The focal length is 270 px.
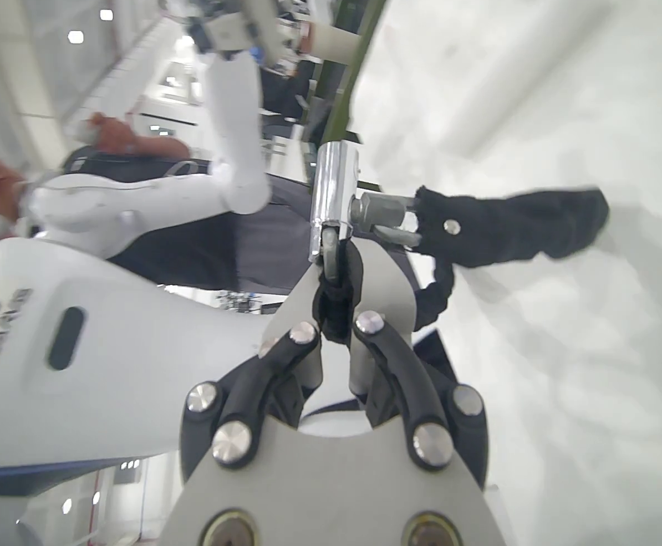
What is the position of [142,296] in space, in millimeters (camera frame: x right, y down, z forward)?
(-255, 32, 357)

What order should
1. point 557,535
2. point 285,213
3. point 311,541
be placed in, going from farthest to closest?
point 285,213
point 557,535
point 311,541

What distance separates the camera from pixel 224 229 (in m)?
0.758

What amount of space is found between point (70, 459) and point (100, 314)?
0.509ft

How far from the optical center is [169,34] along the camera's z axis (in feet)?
17.314

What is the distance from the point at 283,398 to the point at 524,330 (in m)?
0.227

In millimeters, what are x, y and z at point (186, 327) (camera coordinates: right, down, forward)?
(-206, 78, 380)

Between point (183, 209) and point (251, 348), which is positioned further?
point (183, 209)

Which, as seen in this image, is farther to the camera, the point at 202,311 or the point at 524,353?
the point at 202,311

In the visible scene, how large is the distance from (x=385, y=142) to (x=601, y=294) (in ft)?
1.206

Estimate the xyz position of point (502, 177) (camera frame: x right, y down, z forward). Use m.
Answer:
(0.162, -0.090, 0.239)

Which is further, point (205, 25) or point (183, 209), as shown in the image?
point (183, 209)

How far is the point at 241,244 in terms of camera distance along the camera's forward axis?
2.536 feet

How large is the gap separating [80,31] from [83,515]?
24.487 ft

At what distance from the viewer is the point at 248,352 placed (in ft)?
1.359

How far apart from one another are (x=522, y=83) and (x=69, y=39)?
6.373 metres

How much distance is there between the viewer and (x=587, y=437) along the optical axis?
0.168 m

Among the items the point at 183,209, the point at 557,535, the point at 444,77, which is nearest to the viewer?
the point at 557,535

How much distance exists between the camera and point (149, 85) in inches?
206.97

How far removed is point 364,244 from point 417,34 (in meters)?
0.407

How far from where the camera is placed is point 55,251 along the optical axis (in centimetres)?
31.6

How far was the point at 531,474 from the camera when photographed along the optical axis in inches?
7.91

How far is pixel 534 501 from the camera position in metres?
0.196
